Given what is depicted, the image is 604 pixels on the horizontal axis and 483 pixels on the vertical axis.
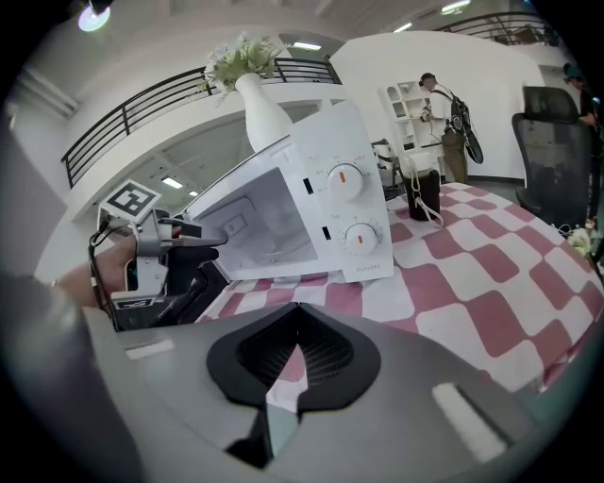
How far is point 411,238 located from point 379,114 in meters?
3.050

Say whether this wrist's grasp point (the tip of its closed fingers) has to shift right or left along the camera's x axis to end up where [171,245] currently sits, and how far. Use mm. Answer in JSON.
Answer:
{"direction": "left", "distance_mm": 171}

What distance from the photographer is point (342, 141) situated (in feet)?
0.422

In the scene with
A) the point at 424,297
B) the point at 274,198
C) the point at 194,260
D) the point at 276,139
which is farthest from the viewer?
the point at 274,198

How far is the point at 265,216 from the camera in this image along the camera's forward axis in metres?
0.547

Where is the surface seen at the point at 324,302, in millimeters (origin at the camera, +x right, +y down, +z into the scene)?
(38, 111, 229)

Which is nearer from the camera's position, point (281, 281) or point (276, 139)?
point (276, 139)

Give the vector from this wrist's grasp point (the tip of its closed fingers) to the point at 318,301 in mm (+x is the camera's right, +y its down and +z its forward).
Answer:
(36, 59, 129)

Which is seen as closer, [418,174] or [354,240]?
[354,240]

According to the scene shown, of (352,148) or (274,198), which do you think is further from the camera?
(274,198)

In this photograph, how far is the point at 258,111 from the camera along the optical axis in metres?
0.222

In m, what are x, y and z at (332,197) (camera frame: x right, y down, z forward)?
(0.036, -0.047, 0.162)

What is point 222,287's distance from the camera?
0.365 meters

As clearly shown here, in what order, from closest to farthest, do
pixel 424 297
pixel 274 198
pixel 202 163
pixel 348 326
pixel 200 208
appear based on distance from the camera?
pixel 348 326 < pixel 424 297 < pixel 200 208 < pixel 274 198 < pixel 202 163

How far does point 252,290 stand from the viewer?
0.337 meters

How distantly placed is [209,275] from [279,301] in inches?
8.81

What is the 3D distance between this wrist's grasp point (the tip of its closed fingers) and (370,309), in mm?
139

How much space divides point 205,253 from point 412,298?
32.9 cm

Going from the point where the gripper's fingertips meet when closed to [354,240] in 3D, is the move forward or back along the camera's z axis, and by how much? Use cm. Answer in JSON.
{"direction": "forward", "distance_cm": 5.8}

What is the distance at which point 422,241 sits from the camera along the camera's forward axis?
0.777ft

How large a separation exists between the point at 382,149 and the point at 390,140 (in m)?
0.231

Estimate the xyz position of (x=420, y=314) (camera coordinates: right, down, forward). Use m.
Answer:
(0.152, 0.100, 0.139)

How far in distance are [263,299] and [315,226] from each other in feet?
0.646

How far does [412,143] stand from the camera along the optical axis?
1.660 m

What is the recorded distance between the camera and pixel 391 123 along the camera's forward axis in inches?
71.84

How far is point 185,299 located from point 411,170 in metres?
0.608

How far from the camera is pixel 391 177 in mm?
1526
